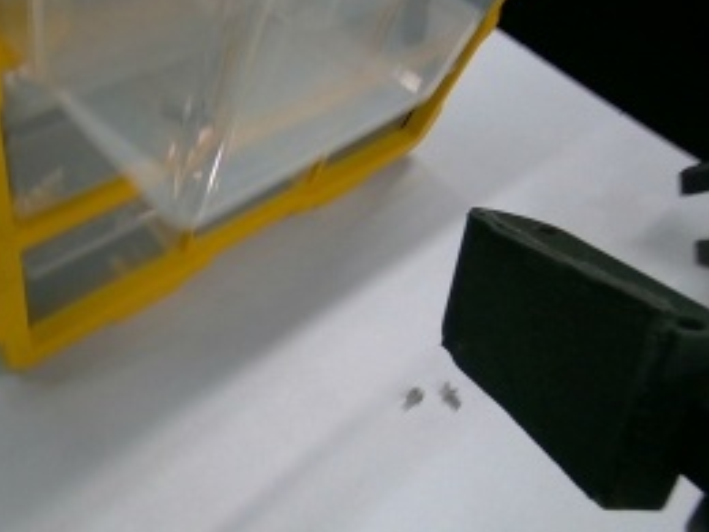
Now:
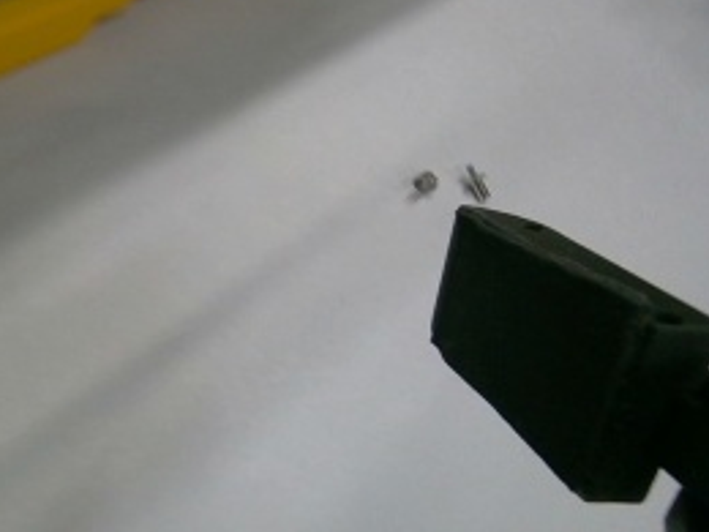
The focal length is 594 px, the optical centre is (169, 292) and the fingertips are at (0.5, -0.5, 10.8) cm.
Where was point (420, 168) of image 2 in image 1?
[411, 384]
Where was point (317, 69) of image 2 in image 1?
[337, 306]
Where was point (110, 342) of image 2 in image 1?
[205, 513]
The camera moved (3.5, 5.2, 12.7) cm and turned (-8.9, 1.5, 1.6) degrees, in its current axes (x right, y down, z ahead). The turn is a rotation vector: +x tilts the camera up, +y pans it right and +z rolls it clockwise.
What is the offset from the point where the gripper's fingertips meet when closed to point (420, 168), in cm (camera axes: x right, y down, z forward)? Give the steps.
In image 1: (411, 384)
Lens distortion: small
Without the rotation = (411, 384) rotated by (8.9, -1.5, -1.6) degrees = (392, 284)
Disparity in y = 284 - 168 = 116 px
Pixels from centre = 284 - 292 = -8 px
Depth = (focal length · move down - pixels from centre · move ahead) / disparity = (594 · 5.2 - (-8) · 12.7) / 116 = (3088.8 - (-101.6)) / 116 = 3190.4 / 116 = 27.5 cm
Right of the camera = (x - centre x) · depth / focal length = (420 - 169) · 27.5 / 594 = 11.6 cm
Down from the camera = (y - centre y) · depth / focal length = (168 - 292) · 27.5 / 594 = -5.7 cm
From the fingertips = (right, down, depth) - fingertips = (11.6, -5.7, 27.5) - (0.5, -0.5, 10.8) = (11.1, -5.2, 16.7) cm
Between the fingers? no
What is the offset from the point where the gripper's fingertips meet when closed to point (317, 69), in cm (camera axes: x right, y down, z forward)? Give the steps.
In image 1: (337, 306)
Lens distortion: small
Without the rotation = (337, 306) rotated by (8.9, -1.5, -1.6) degrees = (321, 209)
Disparity in y = 209 - 69 = 140 px
Pixels from centre = 209 - 292 = -83 px
Depth = (focal length · move down - pixels from centre · move ahead) / disparity = (594 · 5.2 - (-83) · 12.7) / 140 = (3088.8 - (-1054.1)) / 140 = 4142.9 / 140 = 29.6 cm
Right of the camera = (x - centre x) · depth / focal length = (317 - 169) · 29.6 / 594 = 7.4 cm
Down from the camera = (y - centre y) · depth / focal length = (69 - 292) · 29.6 / 594 = -11.1 cm
From the fingertips = (right, down, depth) - fingertips = (7.4, -11.1, 29.6) - (0.5, -0.5, 10.8) = (6.9, -10.6, 18.8) cm
Between the fingers? no
